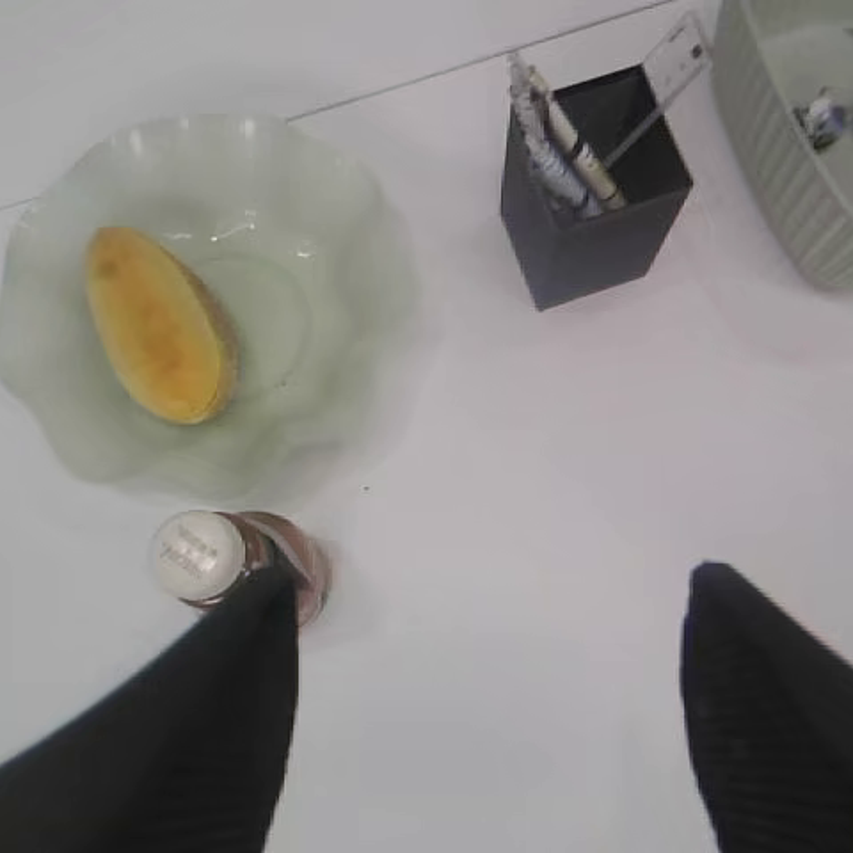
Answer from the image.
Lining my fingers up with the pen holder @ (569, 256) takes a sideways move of 2 inches right.
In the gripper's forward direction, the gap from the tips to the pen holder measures 14 inches.
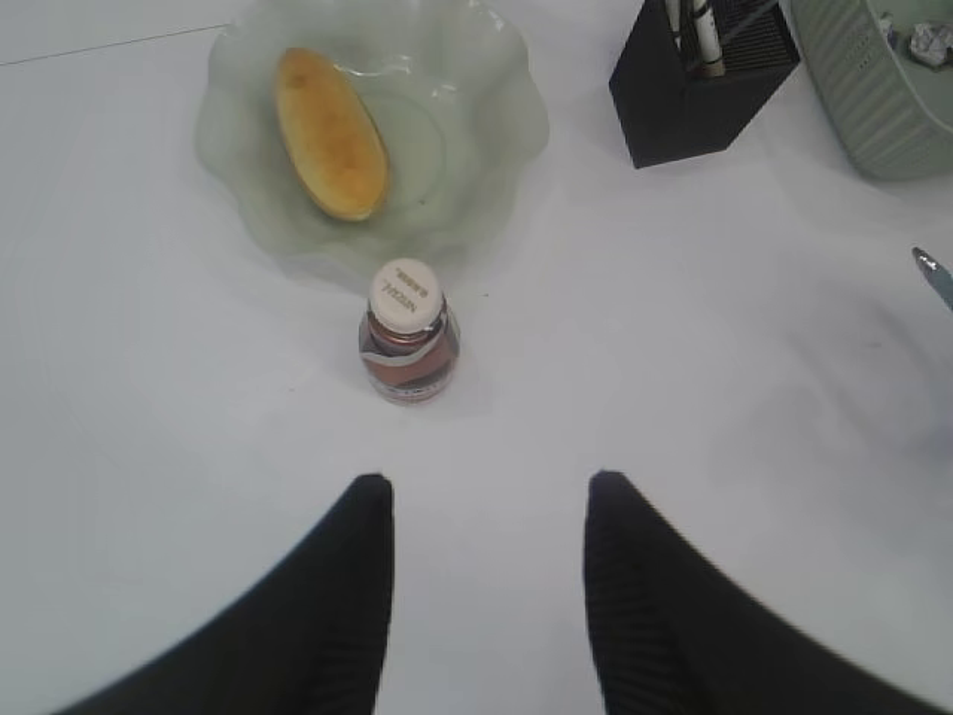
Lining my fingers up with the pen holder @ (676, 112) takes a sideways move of 5 inches right.
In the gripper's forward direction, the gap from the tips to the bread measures 14 inches.
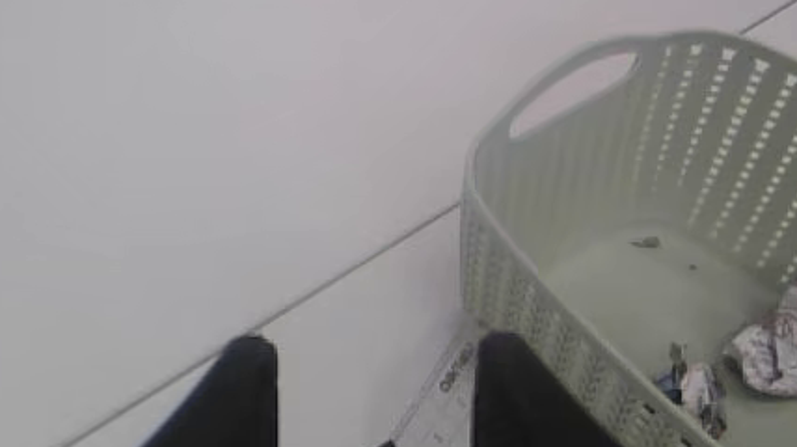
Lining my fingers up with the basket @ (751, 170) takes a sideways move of 6 inches right.
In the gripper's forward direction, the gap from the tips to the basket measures 9 inches.
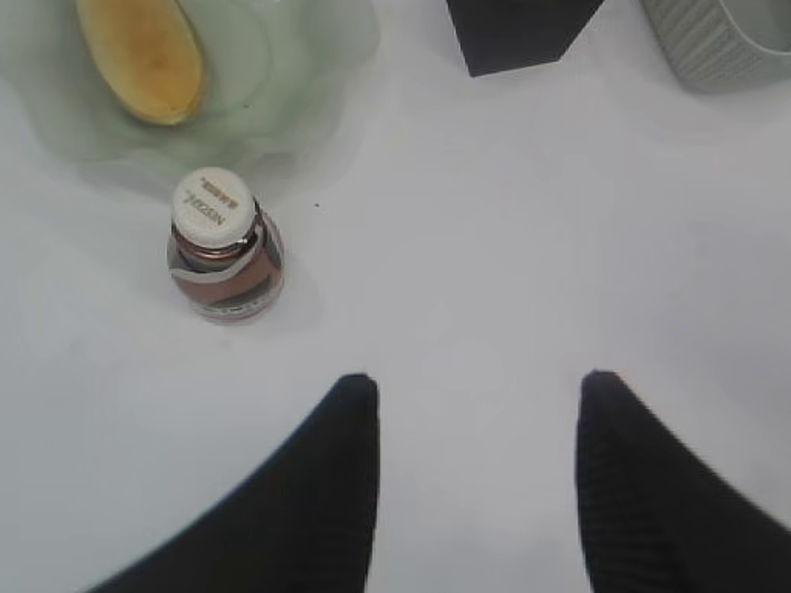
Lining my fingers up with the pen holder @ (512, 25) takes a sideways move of 1 inch right.
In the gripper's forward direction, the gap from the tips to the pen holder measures 15 inches.
